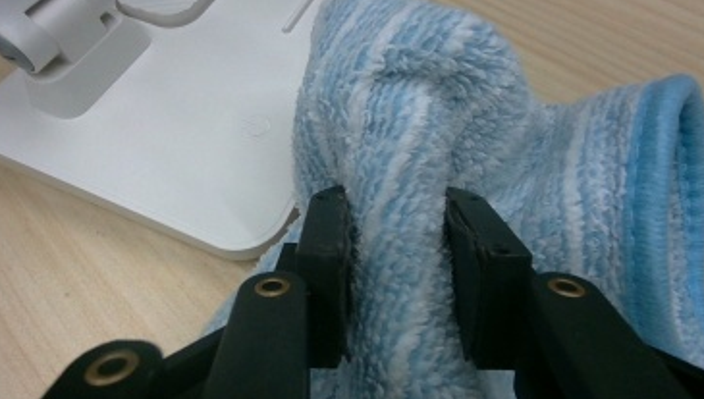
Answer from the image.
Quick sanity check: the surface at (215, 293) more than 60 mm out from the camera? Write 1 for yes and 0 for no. 1
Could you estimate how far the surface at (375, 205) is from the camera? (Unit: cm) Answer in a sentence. In camera coordinates, the surface at (375, 205) has a depth of 8.5 cm.
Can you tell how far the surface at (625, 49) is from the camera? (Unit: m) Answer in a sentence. The surface at (625, 49) lies at roughly 0.180 m from the camera.
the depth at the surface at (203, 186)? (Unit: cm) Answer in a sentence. From the viewpoint of this photo, the surface at (203, 186) is 13.7 cm away.
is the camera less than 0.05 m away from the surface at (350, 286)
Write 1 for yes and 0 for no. 0
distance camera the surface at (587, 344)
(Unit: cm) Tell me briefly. The surface at (587, 344) sits 5.4 cm from the camera.
